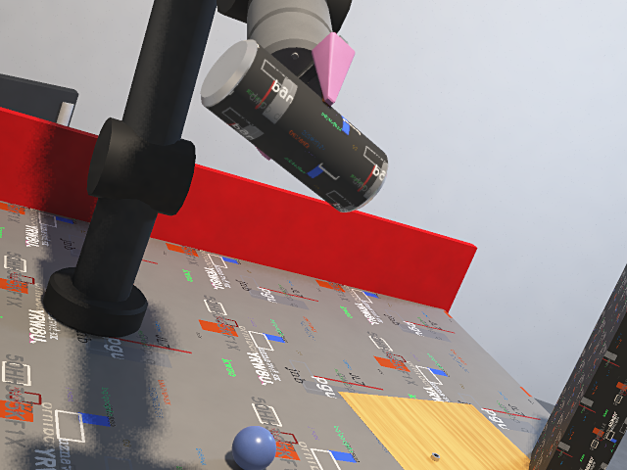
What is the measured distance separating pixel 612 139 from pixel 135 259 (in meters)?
2.872

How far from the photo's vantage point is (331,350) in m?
1.183

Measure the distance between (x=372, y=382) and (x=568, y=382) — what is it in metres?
0.250

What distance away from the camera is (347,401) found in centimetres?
104.3

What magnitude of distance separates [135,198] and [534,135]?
9.012ft

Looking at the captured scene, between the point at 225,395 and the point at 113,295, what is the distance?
0.570 feet

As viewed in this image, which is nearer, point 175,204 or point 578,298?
point 175,204

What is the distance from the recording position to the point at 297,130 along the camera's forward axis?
0.547 metres

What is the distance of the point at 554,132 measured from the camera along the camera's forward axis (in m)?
3.428

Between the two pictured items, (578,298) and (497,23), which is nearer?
(497,23)

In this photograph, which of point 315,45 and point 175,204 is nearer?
point 315,45

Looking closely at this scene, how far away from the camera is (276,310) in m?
1.247

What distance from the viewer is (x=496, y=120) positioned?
3414 millimetres

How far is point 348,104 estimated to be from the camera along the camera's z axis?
11.135 feet

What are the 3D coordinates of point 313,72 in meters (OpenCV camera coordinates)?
(0.000, -0.117, 0.612)

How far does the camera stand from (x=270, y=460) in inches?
31.68

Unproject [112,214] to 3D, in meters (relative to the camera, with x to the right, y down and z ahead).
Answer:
(-0.224, -0.022, 0.942)
